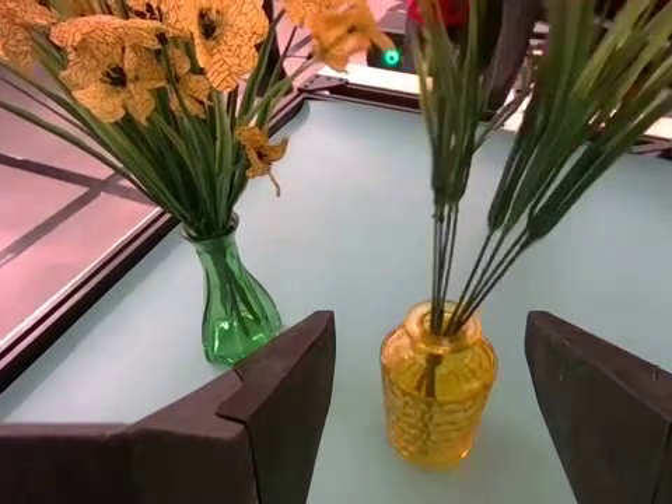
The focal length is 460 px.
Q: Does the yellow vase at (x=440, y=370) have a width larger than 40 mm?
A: yes
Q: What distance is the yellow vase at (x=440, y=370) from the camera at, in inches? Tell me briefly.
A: Measured from the camera, the yellow vase at (x=440, y=370) is 9.7 in away.
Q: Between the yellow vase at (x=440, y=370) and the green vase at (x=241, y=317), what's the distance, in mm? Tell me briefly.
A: The yellow vase at (x=440, y=370) and the green vase at (x=241, y=317) are 167 mm apart.
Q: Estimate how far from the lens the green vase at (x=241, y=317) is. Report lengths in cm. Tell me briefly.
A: Seen from the camera, the green vase at (x=241, y=317) lies at a depth of 33.7 cm.
